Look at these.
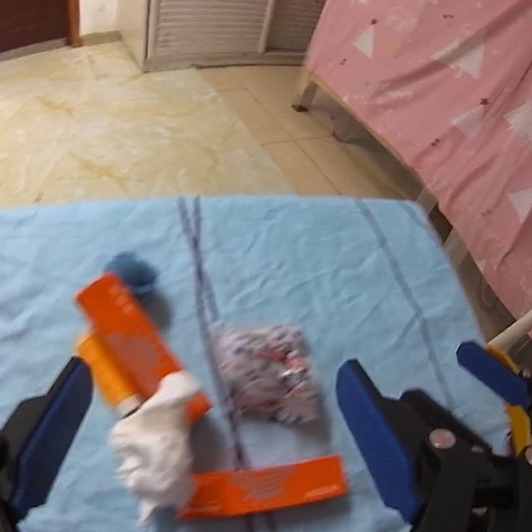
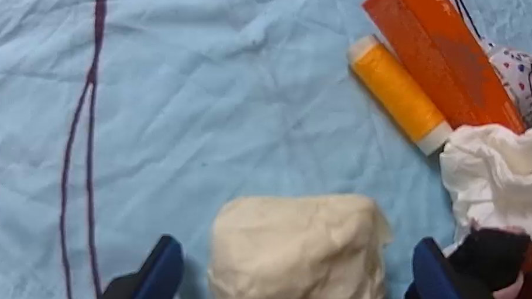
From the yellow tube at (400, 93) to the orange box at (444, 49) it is 2.7 centimeters.
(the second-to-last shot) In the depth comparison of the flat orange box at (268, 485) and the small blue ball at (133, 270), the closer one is the flat orange box.
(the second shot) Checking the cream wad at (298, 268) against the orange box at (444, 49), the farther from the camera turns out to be the orange box.
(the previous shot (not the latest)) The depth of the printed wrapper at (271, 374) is 19.5 centimeters.
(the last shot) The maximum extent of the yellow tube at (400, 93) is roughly 5.8 centimeters.
